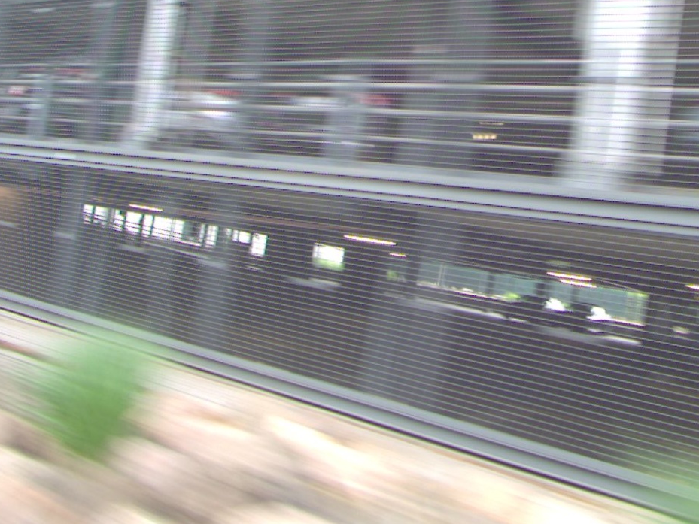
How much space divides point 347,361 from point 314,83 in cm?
595

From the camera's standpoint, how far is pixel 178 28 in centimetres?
829

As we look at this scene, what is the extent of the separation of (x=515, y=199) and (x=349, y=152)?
1.84 m

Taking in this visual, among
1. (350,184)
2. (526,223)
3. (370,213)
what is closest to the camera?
(526,223)

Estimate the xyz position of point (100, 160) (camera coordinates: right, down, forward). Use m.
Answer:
(-2.71, -1.09, 8.75)

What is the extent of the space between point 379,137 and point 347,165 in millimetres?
409

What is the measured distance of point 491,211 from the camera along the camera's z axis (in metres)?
5.60

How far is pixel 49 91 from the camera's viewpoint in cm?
990

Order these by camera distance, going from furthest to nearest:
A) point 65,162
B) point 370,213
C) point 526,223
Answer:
point 65,162
point 370,213
point 526,223

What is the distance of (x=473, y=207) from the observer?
18.6 feet

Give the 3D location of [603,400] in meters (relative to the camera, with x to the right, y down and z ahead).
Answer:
(4.42, 2.32, 12.43)

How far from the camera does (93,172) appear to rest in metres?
9.62

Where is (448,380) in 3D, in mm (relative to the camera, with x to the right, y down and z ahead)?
(1690, 1918, 12431)

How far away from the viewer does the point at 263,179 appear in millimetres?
7161

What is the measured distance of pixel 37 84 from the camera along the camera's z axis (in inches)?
394

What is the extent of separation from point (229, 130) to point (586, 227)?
13.6 ft

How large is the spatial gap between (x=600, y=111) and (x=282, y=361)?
793 cm

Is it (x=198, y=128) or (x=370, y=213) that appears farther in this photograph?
(x=198, y=128)

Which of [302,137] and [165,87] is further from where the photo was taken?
[165,87]

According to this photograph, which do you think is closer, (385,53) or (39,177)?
(385,53)

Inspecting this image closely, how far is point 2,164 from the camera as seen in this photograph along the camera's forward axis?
33.0 ft

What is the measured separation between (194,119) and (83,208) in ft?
6.74

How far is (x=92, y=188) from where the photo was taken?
10624 millimetres
